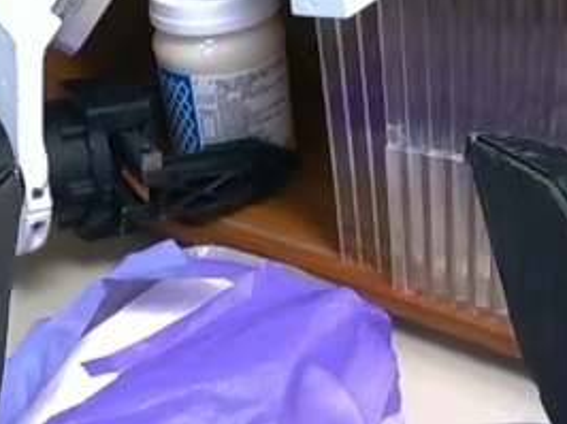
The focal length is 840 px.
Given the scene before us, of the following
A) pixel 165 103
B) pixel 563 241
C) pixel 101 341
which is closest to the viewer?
pixel 563 241

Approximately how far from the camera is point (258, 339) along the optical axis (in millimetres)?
244

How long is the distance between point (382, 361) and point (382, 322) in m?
0.012

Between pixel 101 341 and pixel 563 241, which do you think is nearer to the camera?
pixel 563 241

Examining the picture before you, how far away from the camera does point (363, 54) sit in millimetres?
264

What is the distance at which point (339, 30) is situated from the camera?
26.2 cm

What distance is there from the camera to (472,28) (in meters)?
0.243

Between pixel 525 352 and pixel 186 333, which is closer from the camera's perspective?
pixel 525 352

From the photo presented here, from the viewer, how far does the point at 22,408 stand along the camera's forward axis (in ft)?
0.739

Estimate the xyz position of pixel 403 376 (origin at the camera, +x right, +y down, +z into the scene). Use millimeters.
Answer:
(40, 55, 306)

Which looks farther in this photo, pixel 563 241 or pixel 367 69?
pixel 367 69

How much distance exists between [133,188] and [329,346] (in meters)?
0.112

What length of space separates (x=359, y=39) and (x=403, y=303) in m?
0.095

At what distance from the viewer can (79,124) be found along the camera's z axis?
31.1cm

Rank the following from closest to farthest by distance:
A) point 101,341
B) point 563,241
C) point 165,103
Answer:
point 563,241 → point 101,341 → point 165,103

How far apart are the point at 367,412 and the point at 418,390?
7.0 cm

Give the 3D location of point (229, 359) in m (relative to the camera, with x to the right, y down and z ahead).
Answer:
(-0.016, 0.040, 0.239)

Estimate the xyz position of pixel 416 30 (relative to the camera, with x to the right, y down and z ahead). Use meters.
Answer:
(0.039, -0.053, 0.252)

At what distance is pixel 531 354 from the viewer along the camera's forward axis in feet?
0.325

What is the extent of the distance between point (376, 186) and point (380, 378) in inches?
2.85

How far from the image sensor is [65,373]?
9.25 inches

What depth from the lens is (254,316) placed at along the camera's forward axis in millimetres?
253

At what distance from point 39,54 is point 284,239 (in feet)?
0.392
